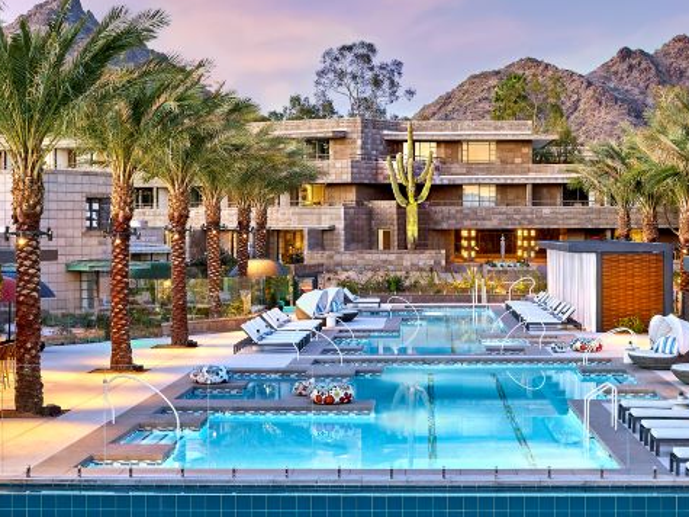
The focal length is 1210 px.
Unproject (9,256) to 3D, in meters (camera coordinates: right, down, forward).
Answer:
(-6.17, -0.04, 22.55)

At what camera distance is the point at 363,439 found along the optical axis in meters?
12.8

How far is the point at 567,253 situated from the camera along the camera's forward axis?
36.9 m

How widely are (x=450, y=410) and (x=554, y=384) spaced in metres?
1.49

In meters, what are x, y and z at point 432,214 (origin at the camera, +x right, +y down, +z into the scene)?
(5.22, -2.61, 71.14)

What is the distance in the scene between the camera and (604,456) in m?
12.4

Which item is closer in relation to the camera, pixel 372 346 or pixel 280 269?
pixel 372 346

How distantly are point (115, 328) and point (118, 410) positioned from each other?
7.84m

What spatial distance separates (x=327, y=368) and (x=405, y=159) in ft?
162

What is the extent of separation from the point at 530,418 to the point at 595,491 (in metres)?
1.79

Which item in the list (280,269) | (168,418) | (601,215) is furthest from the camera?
(601,215)

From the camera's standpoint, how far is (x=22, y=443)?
42.9 feet

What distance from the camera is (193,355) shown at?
1083 inches

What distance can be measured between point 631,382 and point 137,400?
28.0ft

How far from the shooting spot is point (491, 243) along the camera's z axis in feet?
249

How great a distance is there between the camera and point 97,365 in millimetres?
25772

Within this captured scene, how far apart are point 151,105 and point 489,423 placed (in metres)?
12.5

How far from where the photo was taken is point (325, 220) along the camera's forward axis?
221ft

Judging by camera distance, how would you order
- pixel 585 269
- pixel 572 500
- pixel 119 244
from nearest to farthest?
pixel 572 500 → pixel 119 244 → pixel 585 269

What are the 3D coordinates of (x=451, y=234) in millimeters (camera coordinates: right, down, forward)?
(6666, -1485, 74859)

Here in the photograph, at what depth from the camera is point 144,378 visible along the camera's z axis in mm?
23000

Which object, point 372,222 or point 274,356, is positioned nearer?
point 274,356

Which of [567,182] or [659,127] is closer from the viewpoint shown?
[659,127]
